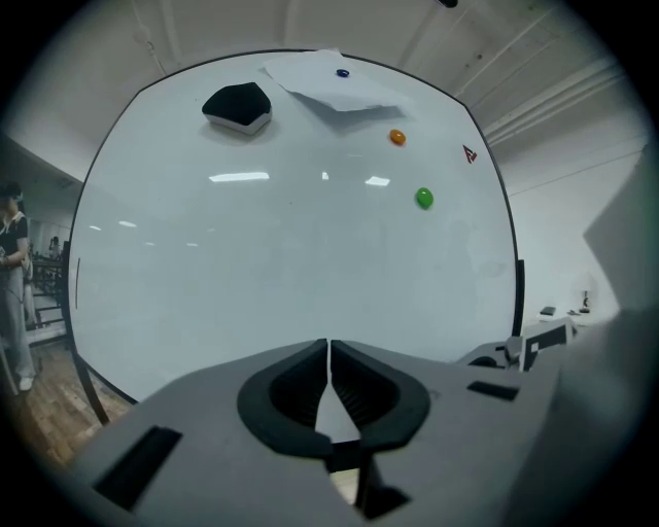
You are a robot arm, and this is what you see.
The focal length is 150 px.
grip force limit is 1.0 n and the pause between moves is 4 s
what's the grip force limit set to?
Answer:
1.0 n
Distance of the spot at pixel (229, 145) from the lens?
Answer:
17.2 centimeters
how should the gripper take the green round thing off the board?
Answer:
close the jaws gently around its sides and pull it straight away from the board.
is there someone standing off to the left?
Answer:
yes, a person is standing at the left edge of the view.
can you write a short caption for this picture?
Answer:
a robot gripper faces a whiteboard with a few small items stuck on it.
